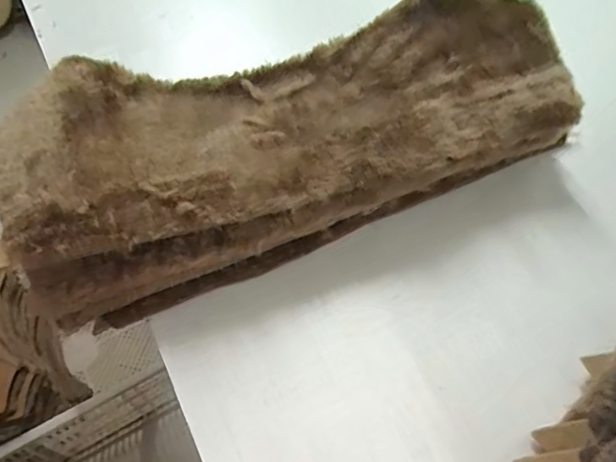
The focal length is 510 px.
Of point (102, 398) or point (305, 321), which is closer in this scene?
point (305, 321)

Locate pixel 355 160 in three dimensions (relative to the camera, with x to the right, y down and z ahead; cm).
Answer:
(2.7, -4.0, 29.2)

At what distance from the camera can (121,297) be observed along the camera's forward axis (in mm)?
281

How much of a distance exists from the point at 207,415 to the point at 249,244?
0.095 metres

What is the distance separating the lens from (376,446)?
0.259 metres

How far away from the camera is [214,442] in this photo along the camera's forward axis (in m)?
0.259

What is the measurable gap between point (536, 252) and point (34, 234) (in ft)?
0.970

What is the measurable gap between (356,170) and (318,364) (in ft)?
0.367

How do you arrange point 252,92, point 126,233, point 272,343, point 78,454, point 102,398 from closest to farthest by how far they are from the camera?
1. point 126,233
2. point 272,343
3. point 252,92
4. point 102,398
5. point 78,454

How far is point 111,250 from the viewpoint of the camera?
10.60 inches

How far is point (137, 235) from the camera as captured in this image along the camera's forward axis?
0.262 meters

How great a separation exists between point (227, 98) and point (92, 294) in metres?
0.144

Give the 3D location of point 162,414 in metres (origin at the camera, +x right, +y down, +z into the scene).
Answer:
(-0.282, 0.356, 0.961)

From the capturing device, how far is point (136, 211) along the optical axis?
268mm

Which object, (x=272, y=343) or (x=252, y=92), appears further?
(x=252, y=92)

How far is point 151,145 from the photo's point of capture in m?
0.291

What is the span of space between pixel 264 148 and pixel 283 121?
23 mm

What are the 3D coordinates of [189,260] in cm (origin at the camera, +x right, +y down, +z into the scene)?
(-6.4, 1.6, 27.3)

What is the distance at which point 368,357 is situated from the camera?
286 mm

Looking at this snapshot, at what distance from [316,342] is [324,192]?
0.086 m

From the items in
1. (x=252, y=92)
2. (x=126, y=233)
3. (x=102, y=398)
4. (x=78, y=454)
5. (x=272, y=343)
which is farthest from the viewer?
(x=78, y=454)

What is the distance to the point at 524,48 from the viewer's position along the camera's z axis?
33.0 centimetres

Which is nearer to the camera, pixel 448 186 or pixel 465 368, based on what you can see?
pixel 465 368
